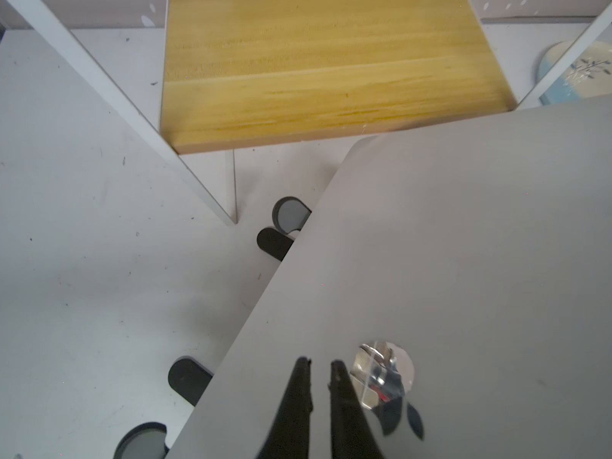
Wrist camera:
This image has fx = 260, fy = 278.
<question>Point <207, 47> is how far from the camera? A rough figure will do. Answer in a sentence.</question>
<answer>The depth is 22 centimetres.</answer>
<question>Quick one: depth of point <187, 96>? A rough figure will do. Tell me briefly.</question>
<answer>Roughly 21 centimetres from the viewpoint.</answer>
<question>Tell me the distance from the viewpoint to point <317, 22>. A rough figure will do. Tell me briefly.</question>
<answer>Roughly 22 centimetres.</answer>
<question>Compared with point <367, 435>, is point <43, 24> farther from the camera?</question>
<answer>yes</answer>
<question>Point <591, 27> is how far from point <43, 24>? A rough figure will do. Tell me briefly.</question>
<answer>roughly 28 centimetres</answer>
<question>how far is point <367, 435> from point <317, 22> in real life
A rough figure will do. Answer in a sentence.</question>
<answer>That's roughly 27 centimetres.</answer>
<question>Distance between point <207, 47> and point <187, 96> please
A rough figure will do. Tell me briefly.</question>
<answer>Around 5 centimetres.</answer>
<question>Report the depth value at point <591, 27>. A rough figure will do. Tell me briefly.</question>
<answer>14 centimetres from the camera.</answer>
